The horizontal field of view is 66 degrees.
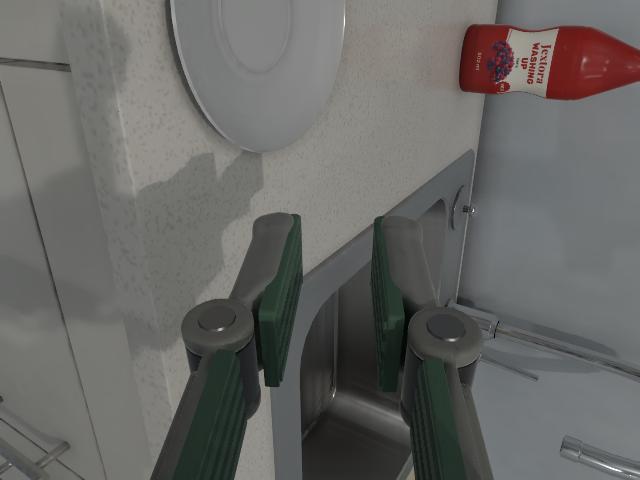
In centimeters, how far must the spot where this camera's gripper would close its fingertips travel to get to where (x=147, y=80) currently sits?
14.4

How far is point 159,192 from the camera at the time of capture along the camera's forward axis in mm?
242

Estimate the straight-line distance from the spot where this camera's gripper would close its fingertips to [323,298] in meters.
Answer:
0.282

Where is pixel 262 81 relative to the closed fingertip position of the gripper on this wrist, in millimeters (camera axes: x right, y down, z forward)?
(-37, -101, 145)

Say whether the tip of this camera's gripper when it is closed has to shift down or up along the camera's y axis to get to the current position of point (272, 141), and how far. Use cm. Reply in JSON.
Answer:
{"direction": "up", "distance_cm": 6.7}

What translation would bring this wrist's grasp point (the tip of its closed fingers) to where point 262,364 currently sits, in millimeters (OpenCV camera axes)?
(-19, 20, -13)

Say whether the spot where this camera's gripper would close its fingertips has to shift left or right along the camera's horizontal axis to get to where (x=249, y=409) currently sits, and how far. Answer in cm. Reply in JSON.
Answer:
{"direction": "left", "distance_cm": 2.0}

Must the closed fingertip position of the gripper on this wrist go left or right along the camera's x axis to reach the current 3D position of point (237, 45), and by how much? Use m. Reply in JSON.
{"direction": "left", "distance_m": 0.047}

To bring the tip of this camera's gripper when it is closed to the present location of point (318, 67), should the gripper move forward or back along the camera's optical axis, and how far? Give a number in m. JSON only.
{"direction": "forward", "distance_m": 0.176}

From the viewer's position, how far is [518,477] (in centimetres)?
94.6

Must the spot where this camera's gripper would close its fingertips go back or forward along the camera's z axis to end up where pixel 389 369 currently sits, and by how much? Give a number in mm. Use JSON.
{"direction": "back", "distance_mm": 23}

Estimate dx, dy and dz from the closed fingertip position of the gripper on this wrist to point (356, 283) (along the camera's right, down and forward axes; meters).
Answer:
(0.056, 0.061, 0.677)

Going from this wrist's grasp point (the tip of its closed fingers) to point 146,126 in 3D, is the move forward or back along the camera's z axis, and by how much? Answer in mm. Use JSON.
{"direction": "forward", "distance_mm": 90}

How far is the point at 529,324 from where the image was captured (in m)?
0.819

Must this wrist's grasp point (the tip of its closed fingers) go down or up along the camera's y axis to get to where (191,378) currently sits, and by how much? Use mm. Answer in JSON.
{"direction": "down", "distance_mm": 17}

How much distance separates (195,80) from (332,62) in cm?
12.2

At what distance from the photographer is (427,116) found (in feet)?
1.761

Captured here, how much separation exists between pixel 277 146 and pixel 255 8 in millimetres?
74

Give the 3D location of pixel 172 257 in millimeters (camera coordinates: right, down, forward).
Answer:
(-77, 9, 259)

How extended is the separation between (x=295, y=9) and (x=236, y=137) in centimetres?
9.5
